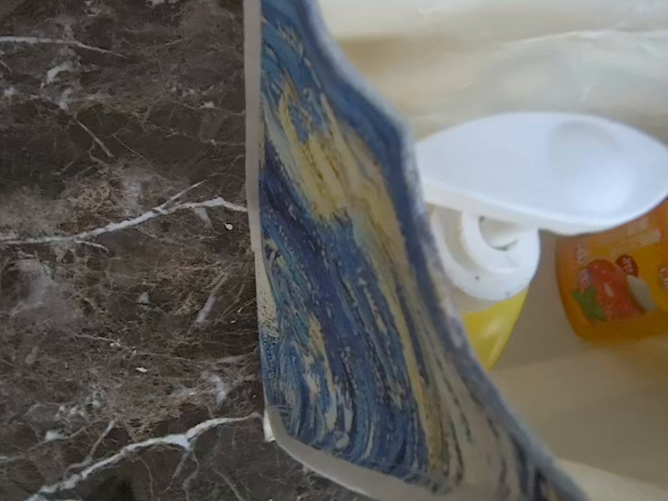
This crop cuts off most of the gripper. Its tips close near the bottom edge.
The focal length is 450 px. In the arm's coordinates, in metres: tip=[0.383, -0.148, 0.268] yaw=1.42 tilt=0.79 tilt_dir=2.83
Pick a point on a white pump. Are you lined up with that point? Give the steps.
White pump: pixel (518, 174)
Where the gripper would land if it went straight down: (278, 426)
Gap right in the image ~ 0.031 m
Gap up in the image ~ 0.058 m
Image right, in the arm's axes = (cos(yaw), sin(yaw)) = (cos(1.42), sin(1.42)) = (0.150, 0.989)
Image up, in the arm's axes = (-sin(yaw), cos(yaw)) = (-0.989, 0.150)
Move = gap right * image right + gap up * image up = 0.031 * (0.150, 0.989) + 0.058 * (-0.989, 0.150) = (-0.053, 0.039) m
Goal = tip + move = (0.383, -0.148) + (-0.053, 0.039) = (0.330, -0.109) m
Distance to move = sqrt((-0.053)**2 + 0.039**2) = 0.066 m
Lined up (within 0.02 m)? 0.066 >= 0.02, so no
